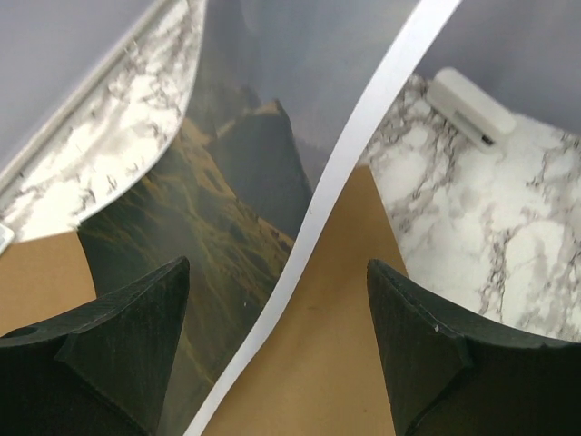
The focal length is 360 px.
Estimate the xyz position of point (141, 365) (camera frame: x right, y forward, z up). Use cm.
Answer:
(-4.4, 10.2, -4.1)

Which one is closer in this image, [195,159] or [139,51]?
[195,159]

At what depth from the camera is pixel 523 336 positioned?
71 mm

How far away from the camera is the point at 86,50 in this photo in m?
0.439

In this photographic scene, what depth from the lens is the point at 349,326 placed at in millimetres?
335

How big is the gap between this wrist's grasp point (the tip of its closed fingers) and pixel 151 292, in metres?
0.055

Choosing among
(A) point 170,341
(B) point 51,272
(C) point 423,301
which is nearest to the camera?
(C) point 423,301

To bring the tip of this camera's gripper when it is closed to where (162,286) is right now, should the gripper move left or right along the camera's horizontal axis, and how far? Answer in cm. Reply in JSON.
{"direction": "left", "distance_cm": 3.7}

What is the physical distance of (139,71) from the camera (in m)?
0.451

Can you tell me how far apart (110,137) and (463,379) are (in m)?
0.447

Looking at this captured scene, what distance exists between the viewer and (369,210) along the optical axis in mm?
378

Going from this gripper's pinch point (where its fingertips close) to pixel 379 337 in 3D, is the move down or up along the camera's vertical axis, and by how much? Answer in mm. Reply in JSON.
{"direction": "down", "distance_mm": 23}

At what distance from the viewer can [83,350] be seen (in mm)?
74

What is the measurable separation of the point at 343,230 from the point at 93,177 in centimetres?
28.5

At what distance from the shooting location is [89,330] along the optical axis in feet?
0.255

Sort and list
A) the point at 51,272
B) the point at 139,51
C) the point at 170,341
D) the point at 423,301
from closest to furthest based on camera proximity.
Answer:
the point at 423,301 < the point at 170,341 < the point at 51,272 < the point at 139,51

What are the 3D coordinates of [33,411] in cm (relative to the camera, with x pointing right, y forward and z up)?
(-4.6, 6.3, -3.4)

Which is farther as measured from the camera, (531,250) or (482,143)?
(482,143)

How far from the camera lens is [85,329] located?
0.078 m

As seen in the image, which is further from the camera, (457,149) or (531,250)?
(457,149)

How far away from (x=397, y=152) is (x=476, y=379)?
0.371 m

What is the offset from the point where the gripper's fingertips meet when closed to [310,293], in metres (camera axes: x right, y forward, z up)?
(0.024, 0.197, -0.051)

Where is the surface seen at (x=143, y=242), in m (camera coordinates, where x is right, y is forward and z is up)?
(-0.156, 0.369, -0.021)

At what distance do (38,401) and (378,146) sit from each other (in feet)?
1.287

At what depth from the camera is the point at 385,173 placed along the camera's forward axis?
1.298 feet

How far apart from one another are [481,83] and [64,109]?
51.1 centimetres

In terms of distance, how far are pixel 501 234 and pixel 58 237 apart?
0.464 metres
